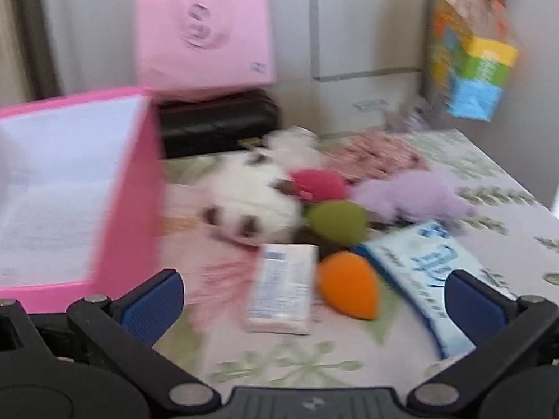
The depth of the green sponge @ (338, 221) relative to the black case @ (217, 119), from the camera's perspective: closer.
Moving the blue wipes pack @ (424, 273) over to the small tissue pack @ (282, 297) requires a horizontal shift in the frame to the left.
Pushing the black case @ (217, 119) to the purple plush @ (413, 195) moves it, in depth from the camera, closer
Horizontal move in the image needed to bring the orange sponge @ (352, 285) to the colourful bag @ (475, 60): right.
